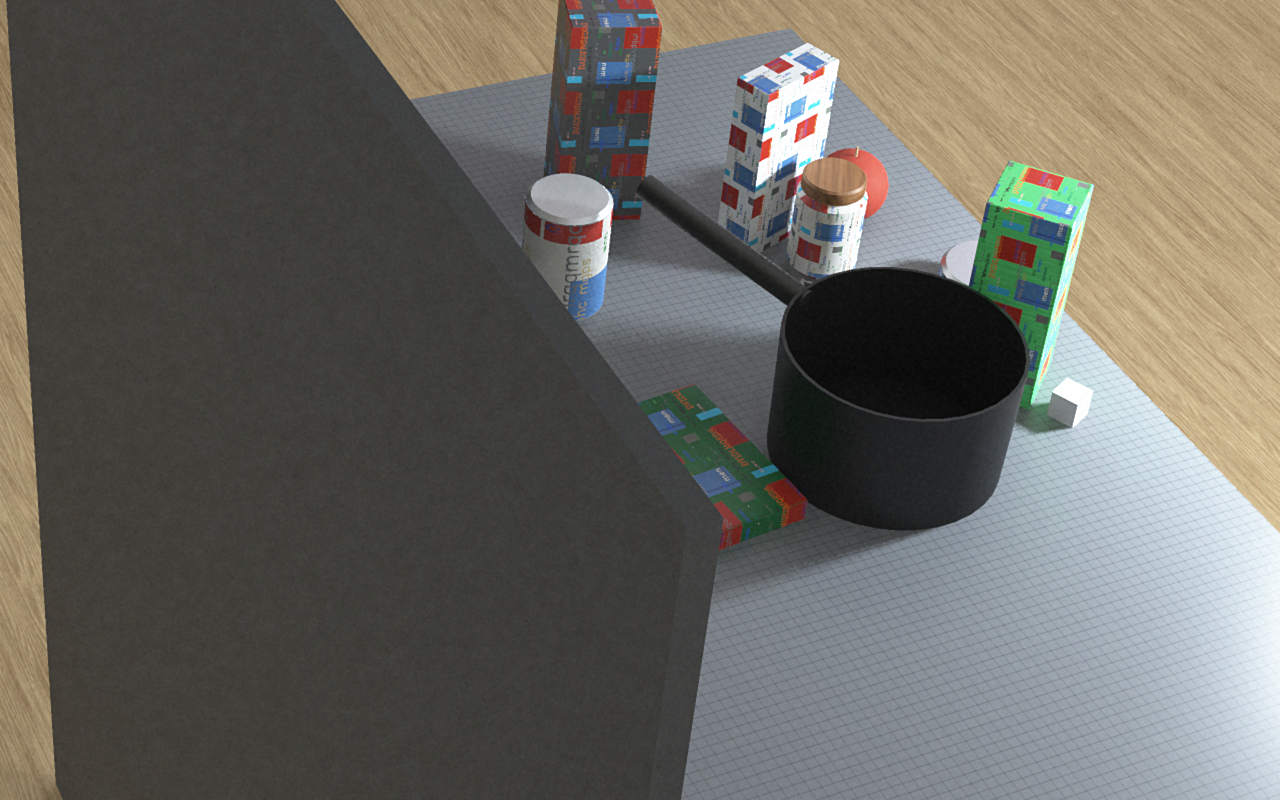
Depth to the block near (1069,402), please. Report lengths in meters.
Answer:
2.24 m
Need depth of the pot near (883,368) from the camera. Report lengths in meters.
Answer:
2.27 m
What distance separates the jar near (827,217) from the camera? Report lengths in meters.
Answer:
2.33 m
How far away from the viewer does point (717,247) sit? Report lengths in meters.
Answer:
2.19 m
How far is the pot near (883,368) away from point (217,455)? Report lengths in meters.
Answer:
0.59 m
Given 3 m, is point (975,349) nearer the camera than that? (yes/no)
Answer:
Yes
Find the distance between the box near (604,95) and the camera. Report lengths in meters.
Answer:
2.33 m
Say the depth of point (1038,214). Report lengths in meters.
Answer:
2.15 m
